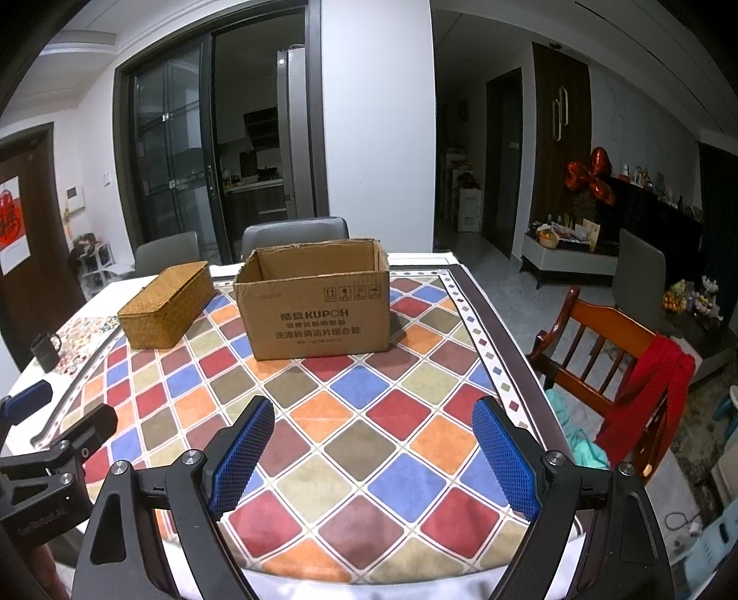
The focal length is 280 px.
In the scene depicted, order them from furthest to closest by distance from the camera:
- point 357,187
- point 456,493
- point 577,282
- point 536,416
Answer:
point 577,282 → point 357,187 → point 536,416 → point 456,493

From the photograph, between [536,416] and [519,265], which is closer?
[536,416]

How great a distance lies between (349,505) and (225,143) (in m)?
4.161

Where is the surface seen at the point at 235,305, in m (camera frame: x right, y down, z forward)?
(-0.333, -0.031, 0.629)

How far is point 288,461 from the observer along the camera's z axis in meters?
0.303

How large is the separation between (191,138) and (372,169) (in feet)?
3.978

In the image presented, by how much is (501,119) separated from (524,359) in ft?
11.192

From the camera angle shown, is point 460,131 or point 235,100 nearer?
point 235,100

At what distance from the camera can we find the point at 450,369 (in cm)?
43.1

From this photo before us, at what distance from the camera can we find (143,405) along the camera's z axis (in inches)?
13.97

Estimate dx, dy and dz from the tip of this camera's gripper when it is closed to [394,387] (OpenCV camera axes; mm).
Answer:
(30, 64, 277)

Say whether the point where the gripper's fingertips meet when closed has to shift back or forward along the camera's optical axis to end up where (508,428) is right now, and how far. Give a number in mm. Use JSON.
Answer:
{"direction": "back", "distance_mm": 43}

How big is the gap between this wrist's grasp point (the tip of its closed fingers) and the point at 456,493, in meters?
0.225

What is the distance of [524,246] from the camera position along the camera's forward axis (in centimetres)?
230.1

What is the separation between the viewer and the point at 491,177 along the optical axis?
116.59 inches

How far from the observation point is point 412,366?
44.3 cm

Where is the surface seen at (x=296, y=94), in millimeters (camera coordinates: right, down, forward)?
(-442, -1292, 1231)

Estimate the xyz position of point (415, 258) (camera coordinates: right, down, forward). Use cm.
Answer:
(12.6, -17.8, 83.0)

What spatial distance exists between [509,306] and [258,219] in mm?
3084

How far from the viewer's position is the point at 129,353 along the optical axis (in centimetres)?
47.0

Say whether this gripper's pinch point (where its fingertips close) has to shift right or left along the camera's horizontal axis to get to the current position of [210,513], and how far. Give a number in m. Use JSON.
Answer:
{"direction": "left", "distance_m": 0.042}

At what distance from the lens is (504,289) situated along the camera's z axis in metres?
2.170

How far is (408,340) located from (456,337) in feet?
0.291

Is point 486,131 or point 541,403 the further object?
point 486,131

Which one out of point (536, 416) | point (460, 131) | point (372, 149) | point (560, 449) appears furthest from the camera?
point (460, 131)

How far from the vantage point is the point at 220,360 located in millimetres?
460

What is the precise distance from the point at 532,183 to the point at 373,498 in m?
2.670
